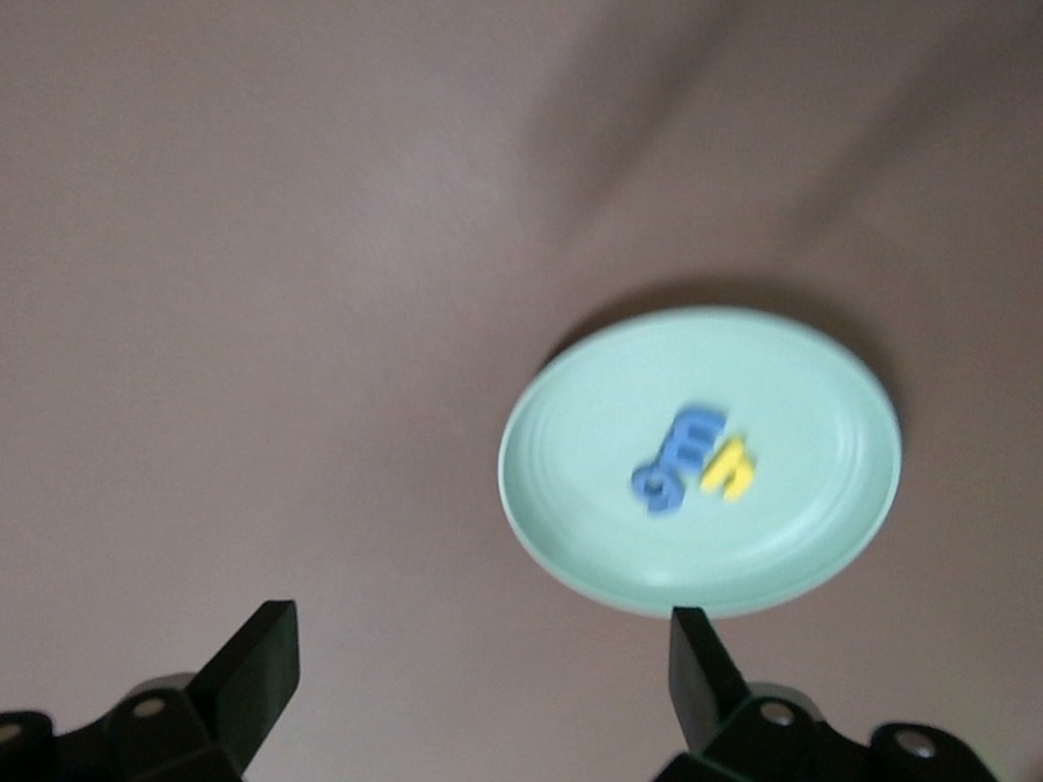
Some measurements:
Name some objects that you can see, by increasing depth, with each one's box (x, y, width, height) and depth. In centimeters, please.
- light green plate: [499, 308, 402, 308], 32.0 cm
- blue plastic letter: [658, 407, 67, 65], 33.0 cm
- blue plastic letter: [632, 463, 52, 50], 35.1 cm

